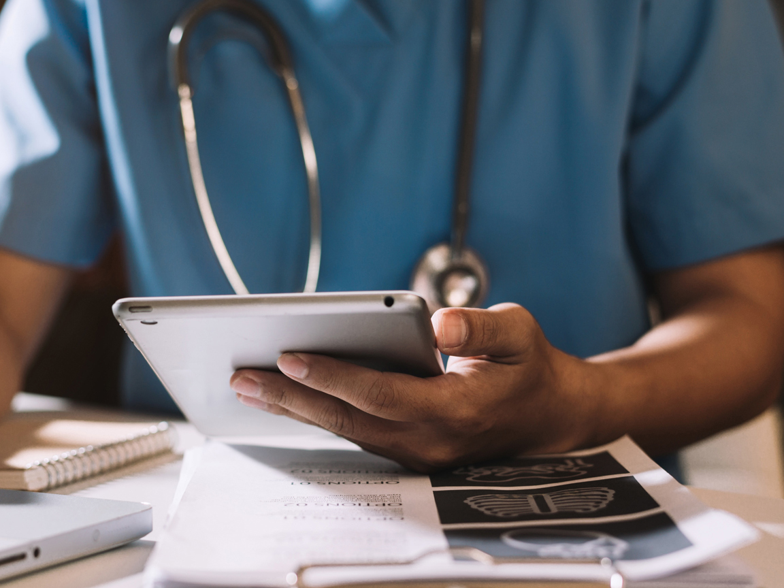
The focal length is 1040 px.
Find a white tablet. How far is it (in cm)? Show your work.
Position in the image: (267, 335)
Endpoints: (144, 354), (433, 332)
Size in the image = sqrt((433 - 144)^2 + (354 - 332)^2) = 290 px
Actual size: about 11.1 cm
Distance = focal length * actual size / size in the image = 1040 * 11.1 / 290 = 39.8 cm
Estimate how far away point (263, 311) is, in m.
0.371
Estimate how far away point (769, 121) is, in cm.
66.1
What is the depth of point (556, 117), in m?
0.676
